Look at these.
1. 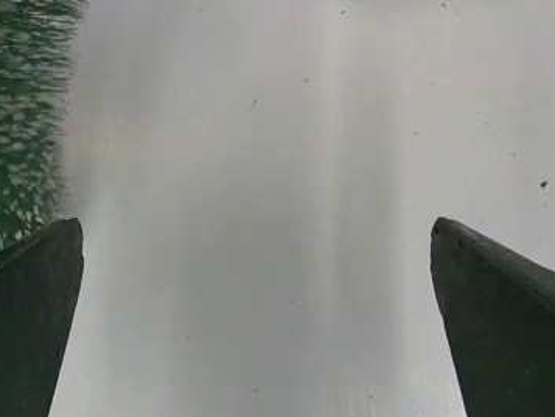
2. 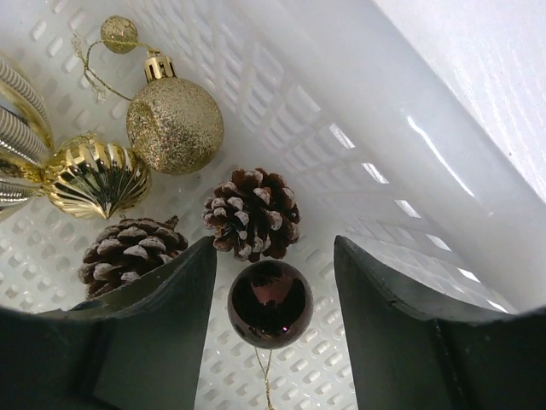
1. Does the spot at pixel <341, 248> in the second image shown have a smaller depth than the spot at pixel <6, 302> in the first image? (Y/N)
N.
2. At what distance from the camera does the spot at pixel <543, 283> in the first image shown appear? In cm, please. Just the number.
10.2
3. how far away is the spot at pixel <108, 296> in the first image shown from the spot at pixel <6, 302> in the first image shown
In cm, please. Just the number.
25.2
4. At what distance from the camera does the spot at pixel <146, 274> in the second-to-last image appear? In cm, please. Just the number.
34.9
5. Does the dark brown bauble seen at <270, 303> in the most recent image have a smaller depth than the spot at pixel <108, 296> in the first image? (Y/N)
Y.
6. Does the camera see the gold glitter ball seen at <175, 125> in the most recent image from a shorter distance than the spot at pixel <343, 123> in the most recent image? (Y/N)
N.
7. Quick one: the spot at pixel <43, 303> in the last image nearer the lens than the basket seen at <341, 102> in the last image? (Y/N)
N.
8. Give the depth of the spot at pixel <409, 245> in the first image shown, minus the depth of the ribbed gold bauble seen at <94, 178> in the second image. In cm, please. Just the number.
19.5
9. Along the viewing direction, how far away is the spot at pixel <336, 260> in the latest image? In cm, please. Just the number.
14.3
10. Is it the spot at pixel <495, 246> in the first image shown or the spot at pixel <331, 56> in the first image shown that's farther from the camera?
spot at pixel <331, 56> in the first image shown
